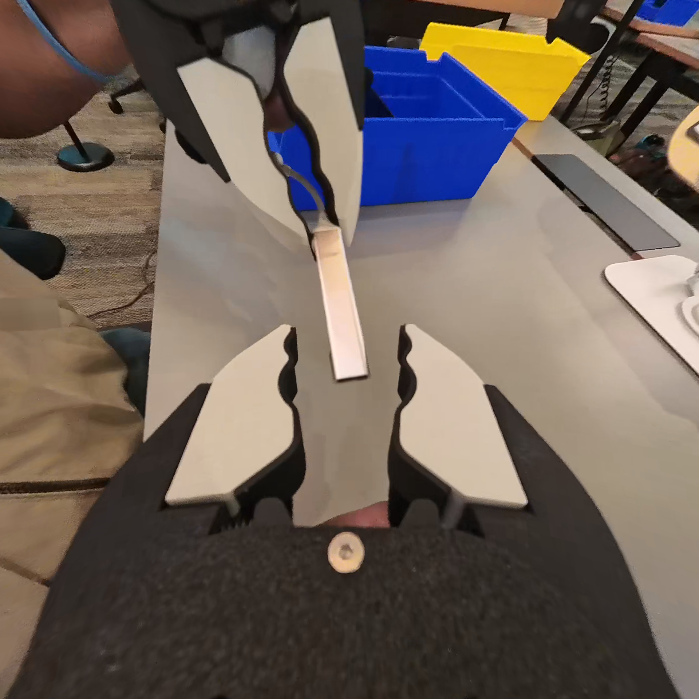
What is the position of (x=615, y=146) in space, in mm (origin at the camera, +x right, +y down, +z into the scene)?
(1933, -1480, 2134)

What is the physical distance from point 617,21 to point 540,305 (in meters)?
2.966

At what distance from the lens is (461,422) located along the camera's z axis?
0.258ft

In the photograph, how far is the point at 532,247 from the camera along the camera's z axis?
1.257 ft

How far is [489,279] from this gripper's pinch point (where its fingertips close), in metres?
0.264

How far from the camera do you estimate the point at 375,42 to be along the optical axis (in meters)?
0.616

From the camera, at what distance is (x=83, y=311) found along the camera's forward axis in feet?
3.519

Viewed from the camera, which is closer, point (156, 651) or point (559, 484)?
point (156, 651)

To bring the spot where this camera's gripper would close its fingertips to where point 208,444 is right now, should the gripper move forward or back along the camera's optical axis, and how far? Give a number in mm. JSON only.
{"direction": "back", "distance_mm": 72}

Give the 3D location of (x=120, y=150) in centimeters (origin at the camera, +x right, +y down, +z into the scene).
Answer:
(-126.3, -109.4, 161.6)

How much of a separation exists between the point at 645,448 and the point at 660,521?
5.7 cm

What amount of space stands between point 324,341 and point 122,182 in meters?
1.843

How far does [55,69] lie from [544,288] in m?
0.464

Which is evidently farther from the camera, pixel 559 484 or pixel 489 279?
pixel 489 279

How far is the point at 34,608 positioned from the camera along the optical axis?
17.6 cm

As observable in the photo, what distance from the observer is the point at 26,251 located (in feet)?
1.074

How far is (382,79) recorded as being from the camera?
42.8 cm

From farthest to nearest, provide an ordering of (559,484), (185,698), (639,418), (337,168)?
(639,418), (337,168), (559,484), (185,698)

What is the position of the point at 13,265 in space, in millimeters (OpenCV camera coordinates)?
(-320, -80, 279)

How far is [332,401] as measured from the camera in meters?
0.238

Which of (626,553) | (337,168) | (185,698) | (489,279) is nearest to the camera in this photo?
(185,698)

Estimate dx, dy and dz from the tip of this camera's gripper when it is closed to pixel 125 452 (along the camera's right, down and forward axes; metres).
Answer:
(-0.204, 0.104, 0.124)

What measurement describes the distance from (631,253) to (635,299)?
0.112 m

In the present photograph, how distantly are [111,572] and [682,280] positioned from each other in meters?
0.584

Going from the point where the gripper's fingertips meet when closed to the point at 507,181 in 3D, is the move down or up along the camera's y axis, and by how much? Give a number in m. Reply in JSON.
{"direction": "up", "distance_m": 0.257}

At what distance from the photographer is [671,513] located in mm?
224
